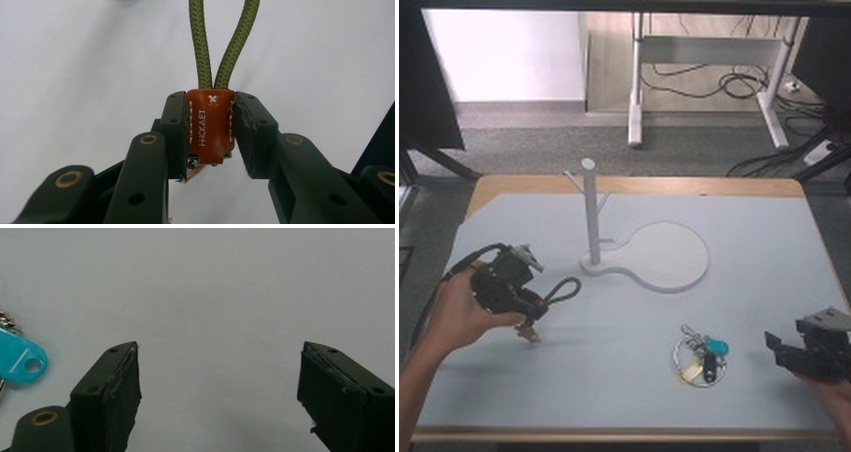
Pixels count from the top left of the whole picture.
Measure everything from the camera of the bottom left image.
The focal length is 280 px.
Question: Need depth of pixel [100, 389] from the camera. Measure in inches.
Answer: 2.7 inches

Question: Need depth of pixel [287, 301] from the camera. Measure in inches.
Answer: 6.9 inches

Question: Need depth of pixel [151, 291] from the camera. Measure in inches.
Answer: 7.0 inches

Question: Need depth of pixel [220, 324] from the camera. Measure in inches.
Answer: 6.5 inches

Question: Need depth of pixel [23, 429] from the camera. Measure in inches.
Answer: 2.4 inches

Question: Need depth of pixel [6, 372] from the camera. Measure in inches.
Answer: 5.4 inches

